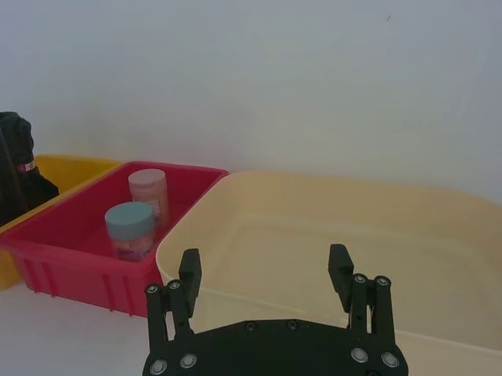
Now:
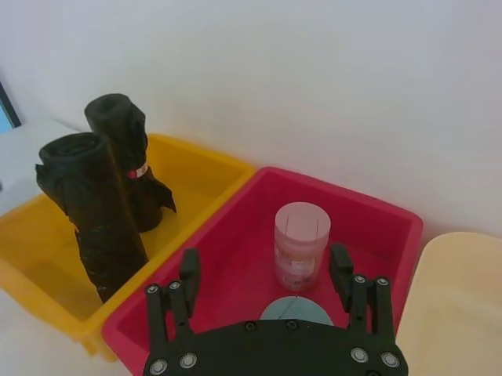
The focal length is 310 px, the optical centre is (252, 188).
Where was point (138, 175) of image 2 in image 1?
[27, 169]
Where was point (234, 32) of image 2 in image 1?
[94, 72]
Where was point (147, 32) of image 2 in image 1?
[32, 77]
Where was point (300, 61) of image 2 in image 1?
[137, 85]
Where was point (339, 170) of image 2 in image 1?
[176, 153]
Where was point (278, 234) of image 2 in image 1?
[130, 185]
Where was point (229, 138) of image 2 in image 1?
[102, 147]
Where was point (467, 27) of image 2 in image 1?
[211, 58]
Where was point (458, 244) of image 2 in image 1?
[245, 179]
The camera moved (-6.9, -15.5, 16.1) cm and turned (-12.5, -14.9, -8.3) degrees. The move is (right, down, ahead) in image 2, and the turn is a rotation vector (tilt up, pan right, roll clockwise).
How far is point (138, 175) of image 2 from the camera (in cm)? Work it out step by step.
Match in image 1: (27, 169)
Lens distortion: small
Corrected for the turn = (27, 169) rotated by (12.5, 14.9, 8.3) degrees = (135, 82)
Disparity in y = 82 − 175 = -93 px
Pixels from centre = 82 − 188 = -106 px
Depth = (focal length × move down − pixels from centre × move ahead) ÷ disparity = (310 × (-15.5) − (-106) × 16.1) ÷ (-93) = (-4805 − (-1706.6)) ÷ (-93) = -3098.4 ÷ (-93) = 33.3 cm
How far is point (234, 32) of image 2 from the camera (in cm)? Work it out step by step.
Match in image 1: (94, 72)
Lens distortion: small
Corrected for the turn = (94, 72) rotated by (12.5, 14.9, 8.3) degrees = (197, -16)
Disparity in y = -16 − 32 = -48 px
Pixels from centre = -16 − 188 = -204 px
Depth = (focal length × move down − pixels from centre × move ahead) ÷ disparity = (310 × (-15.5) − (-204) × 16.1) ÷ (-48) = (-4805 − (-3284.4)) ÷ (-48) = -1520.6 ÷ (-48) = 31.7 cm
